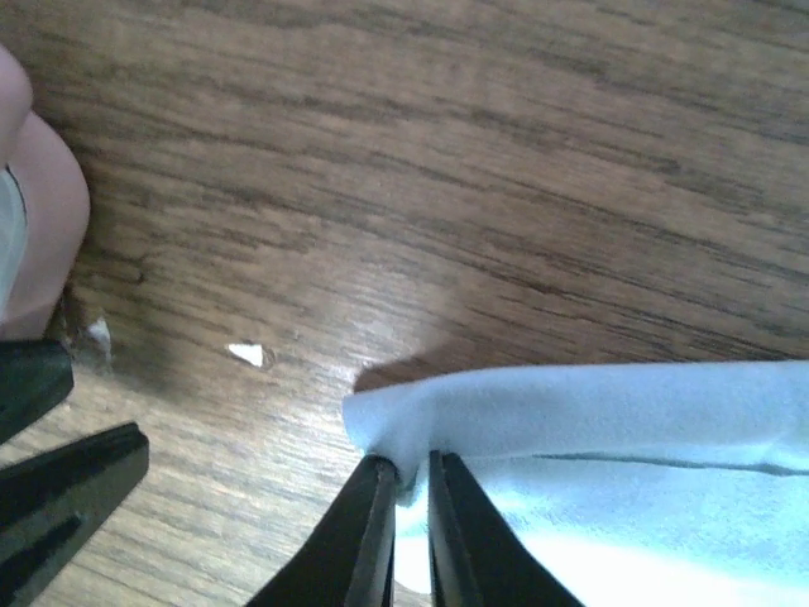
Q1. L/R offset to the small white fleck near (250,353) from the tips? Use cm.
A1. Best guess: 3.3 cm to the left.

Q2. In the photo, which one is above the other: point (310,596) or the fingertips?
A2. In the photo, the fingertips are above point (310,596).

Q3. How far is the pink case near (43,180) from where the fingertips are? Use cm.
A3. Something like 8.8 cm.

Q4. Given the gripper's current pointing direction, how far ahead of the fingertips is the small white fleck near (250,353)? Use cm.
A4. Still 1.7 cm.

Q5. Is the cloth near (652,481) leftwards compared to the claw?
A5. No.

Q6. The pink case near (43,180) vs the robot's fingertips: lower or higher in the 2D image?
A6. In the 2D image, the pink case near (43,180) appears higher than the robot's fingertips.

